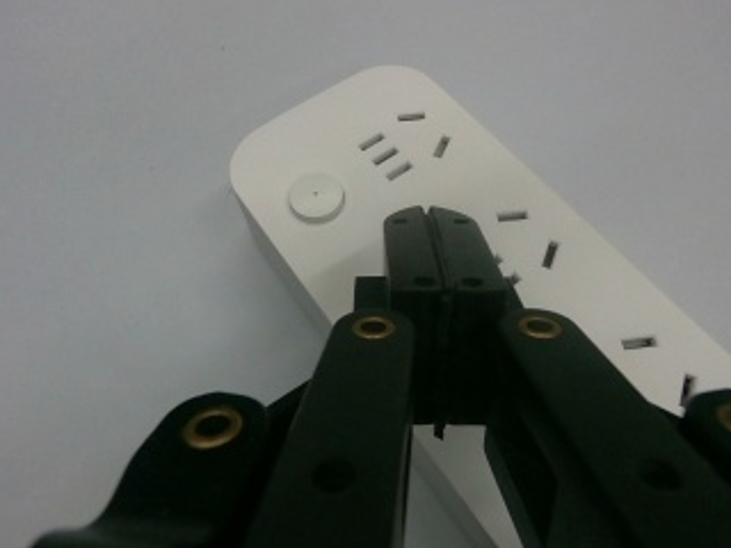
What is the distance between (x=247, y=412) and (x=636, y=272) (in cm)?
9.6

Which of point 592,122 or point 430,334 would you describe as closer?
point 430,334

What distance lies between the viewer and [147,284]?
0.16 metres

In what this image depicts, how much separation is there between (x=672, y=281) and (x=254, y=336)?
129 millimetres

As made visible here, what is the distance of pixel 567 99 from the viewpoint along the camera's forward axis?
0.18 m

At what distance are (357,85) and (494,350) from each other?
9.9cm

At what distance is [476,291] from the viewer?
78mm

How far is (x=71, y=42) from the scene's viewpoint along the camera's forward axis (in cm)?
21.2

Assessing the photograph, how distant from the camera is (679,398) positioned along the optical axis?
10.3 cm

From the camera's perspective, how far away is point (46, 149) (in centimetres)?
18.6

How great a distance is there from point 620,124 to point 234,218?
0.14 meters

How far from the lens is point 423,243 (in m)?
0.09

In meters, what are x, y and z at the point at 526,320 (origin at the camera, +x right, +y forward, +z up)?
(0.025, 0.076, -0.007)

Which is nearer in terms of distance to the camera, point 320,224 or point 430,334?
point 430,334

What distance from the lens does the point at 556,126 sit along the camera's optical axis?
0.18 meters

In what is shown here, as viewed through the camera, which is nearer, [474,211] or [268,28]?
[474,211]

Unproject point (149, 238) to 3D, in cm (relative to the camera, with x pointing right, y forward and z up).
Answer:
(-7.0, 16.6, 1.2)

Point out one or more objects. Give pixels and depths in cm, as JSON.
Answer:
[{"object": "round button", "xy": [316, 197], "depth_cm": 12.8}]
